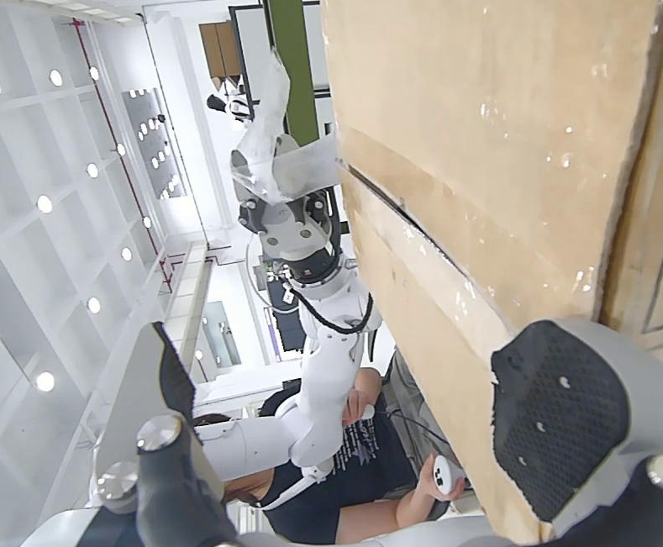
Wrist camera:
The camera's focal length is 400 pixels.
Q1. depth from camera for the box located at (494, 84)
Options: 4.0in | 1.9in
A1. 4.0in

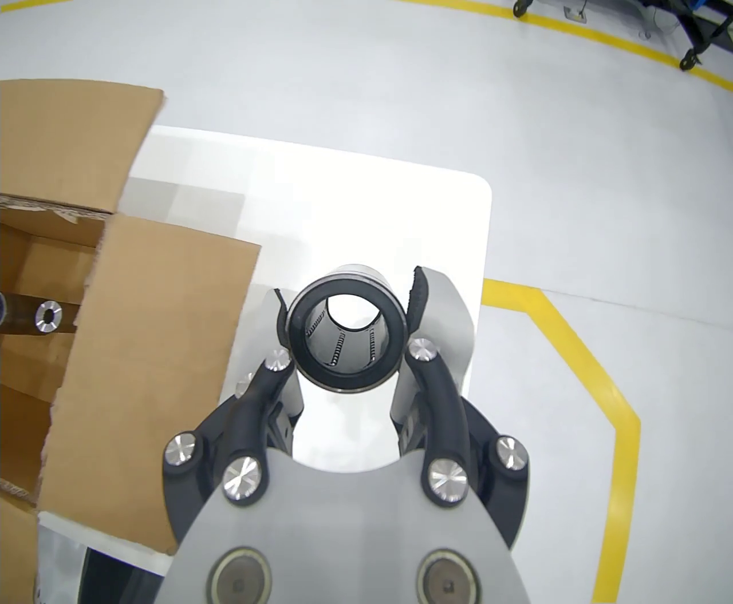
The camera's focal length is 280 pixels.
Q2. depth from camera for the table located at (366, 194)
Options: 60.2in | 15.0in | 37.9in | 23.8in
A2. 15.0in

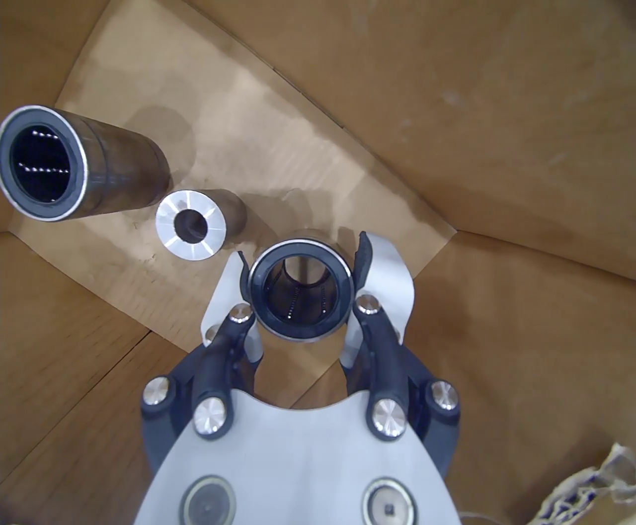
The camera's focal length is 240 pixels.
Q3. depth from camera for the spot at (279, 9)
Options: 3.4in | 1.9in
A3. 3.4in

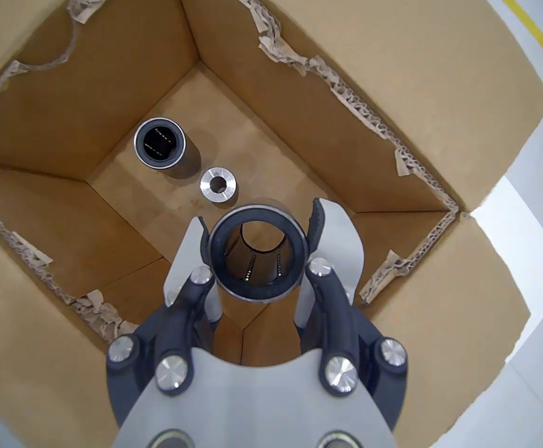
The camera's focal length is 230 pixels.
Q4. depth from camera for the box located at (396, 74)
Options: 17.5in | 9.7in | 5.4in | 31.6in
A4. 5.4in

